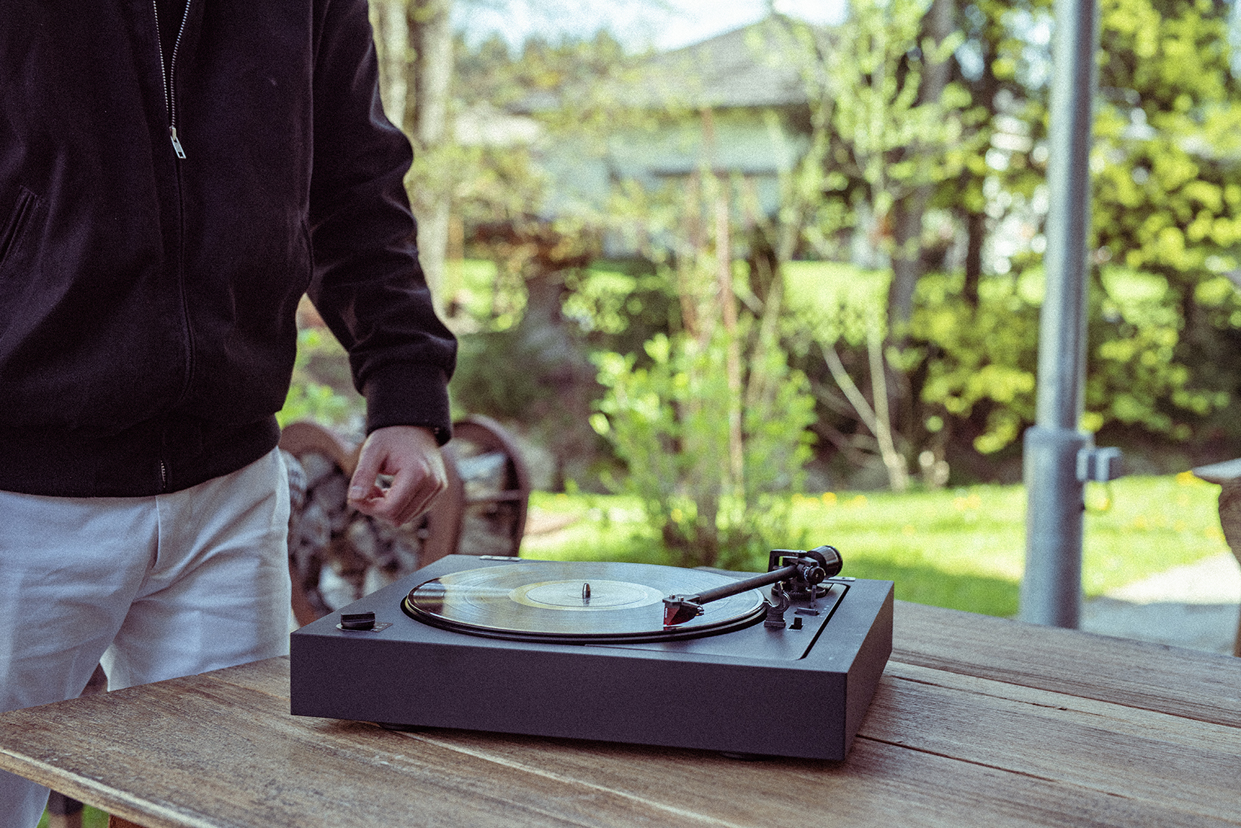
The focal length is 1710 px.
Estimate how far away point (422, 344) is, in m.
1.736
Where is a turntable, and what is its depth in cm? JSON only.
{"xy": [608, 650], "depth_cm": 128.2}
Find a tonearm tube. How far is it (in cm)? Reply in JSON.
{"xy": [777, 574], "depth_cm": 137.4}
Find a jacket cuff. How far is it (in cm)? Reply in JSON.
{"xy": [408, 398], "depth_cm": 170.8}
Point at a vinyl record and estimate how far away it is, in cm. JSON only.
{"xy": [578, 601], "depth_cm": 140.0}
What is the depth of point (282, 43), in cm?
161.7
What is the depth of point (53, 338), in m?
1.470
